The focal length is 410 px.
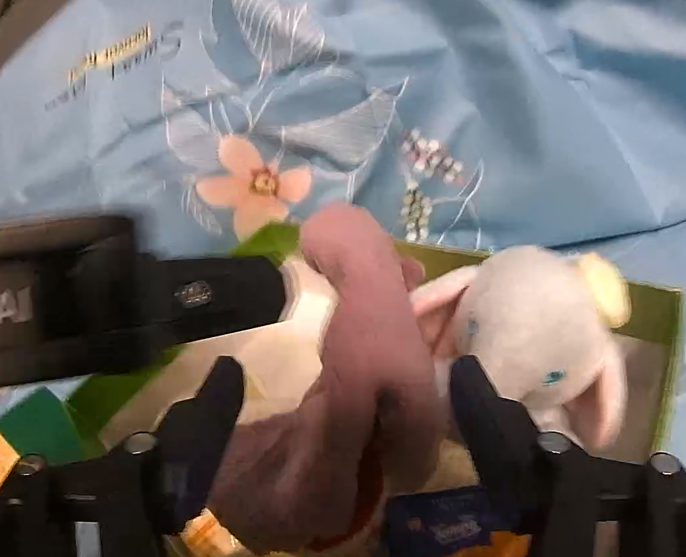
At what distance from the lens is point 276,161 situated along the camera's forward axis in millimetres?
279

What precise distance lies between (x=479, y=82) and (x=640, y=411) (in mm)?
231

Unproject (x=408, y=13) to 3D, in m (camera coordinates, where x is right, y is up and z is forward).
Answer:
(0.045, 0.184, 0.239)

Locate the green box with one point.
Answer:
(664, 327)

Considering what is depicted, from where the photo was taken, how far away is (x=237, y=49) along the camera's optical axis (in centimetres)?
25.5

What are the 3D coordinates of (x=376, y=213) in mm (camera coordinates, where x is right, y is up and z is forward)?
(24, 47, 296)

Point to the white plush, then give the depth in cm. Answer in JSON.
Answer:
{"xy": [530, 327], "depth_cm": 12.3}

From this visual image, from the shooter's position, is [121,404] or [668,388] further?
[121,404]

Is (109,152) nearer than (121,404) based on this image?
No

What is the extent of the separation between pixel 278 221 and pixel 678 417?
29.7 cm

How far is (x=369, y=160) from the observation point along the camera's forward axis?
27.2cm

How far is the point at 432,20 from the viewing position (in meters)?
0.239

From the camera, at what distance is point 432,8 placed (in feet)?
0.766

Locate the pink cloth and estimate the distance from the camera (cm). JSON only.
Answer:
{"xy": [353, 401], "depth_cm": 10.8}

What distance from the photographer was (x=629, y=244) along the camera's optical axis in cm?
26.8

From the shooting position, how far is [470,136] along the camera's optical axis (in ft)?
0.902

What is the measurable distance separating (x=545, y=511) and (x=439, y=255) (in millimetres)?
164

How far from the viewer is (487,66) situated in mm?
241

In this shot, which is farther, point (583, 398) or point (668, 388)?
point (583, 398)

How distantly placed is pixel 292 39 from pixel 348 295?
0.685ft
